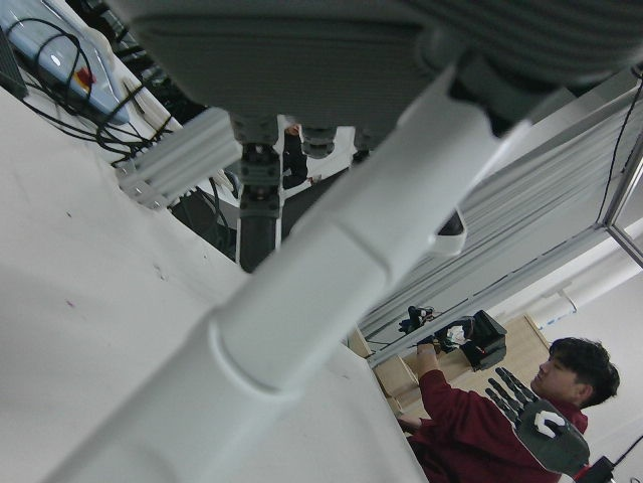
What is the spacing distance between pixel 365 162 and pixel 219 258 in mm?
664

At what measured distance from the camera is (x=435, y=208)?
0.070 metres

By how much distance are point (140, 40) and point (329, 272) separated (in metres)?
0.055

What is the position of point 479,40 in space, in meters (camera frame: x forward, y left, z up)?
(0.065, -0.022, 0.028)

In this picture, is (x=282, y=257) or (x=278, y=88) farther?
(x=278, y=88)

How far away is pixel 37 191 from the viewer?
0.379 m

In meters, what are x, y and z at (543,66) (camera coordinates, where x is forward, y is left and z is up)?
(0.066, -0.031, 0.024)

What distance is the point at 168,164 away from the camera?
21.70 inches

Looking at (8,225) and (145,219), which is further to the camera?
(145,219)

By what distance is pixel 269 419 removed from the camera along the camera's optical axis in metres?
0.065

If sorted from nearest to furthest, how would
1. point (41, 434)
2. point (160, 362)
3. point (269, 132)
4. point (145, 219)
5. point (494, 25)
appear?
point (494, 25), point (269, 132), point (41, 434), point (160, 362), point (145, 219)

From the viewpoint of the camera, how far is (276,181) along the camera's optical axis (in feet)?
0.630

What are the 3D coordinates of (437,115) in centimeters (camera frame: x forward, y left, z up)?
(7.2, -1.8, 1.9)

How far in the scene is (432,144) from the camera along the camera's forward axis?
7.0 centimetres

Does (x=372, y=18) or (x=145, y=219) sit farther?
(x=145, y=219)

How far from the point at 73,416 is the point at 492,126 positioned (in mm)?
302

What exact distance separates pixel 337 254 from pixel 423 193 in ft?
0.052

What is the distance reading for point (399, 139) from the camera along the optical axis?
7.3 centimetres

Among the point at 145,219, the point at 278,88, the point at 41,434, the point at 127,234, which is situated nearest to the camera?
the point at 278,88

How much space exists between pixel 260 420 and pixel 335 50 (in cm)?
6.1

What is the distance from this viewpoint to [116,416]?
0.064m

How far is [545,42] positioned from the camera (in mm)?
63

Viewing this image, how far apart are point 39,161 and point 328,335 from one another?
0.432m
